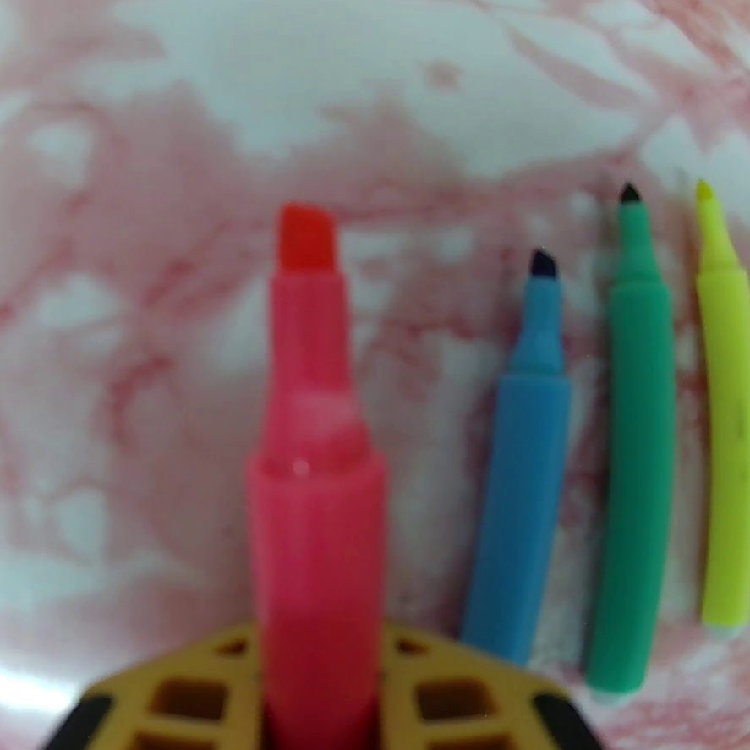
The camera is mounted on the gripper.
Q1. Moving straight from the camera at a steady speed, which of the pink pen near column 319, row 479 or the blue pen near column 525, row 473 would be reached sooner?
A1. the pink pen

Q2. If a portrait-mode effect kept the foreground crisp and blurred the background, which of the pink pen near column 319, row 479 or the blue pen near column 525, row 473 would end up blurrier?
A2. the blue pen

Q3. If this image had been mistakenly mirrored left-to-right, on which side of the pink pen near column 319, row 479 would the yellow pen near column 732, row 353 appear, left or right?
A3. left

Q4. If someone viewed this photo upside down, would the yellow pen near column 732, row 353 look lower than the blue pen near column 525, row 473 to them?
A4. yes

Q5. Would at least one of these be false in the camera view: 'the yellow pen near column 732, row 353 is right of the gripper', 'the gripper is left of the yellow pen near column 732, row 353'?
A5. no

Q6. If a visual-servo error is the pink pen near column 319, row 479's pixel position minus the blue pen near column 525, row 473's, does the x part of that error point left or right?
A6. left

